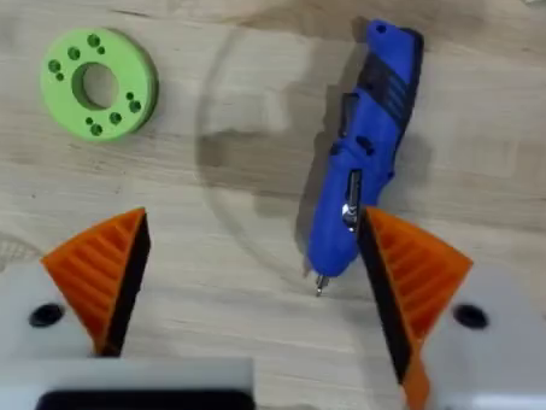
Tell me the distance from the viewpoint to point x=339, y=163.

Roughly 34.4 cm.

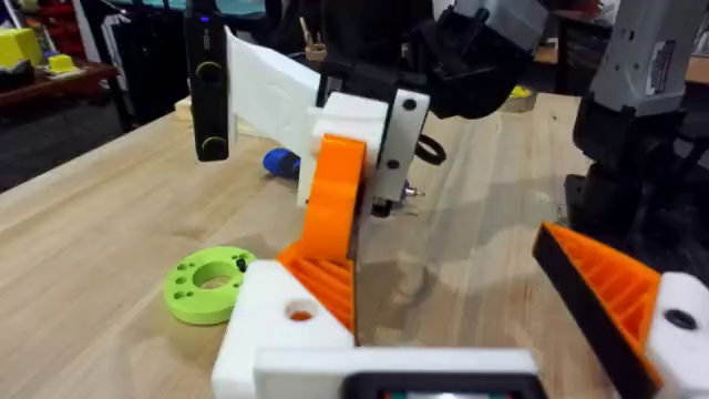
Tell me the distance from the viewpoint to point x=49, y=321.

Roughly 35.6 cm.

